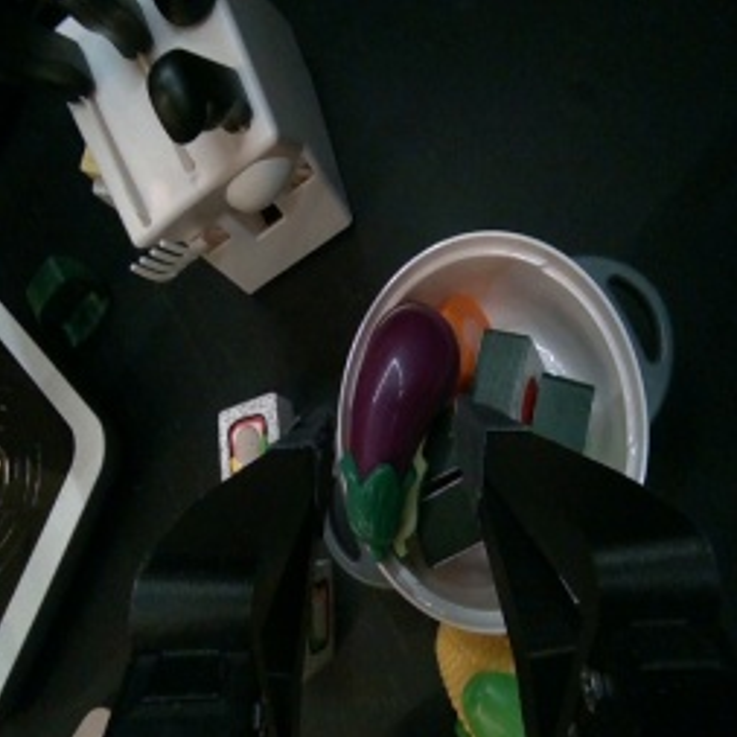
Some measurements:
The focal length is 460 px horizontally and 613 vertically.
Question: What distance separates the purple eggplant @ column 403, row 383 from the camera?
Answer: Around 17.1 cm.

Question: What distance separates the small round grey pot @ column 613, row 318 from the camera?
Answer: Around 16.4 cm.

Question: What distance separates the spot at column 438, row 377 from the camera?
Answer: Around 17.6 cm.

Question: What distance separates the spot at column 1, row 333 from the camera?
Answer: Around 29.7 cm.

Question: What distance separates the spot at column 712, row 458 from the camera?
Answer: Around 18.8 cm.

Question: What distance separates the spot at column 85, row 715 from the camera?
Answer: Around 26.9 cm.

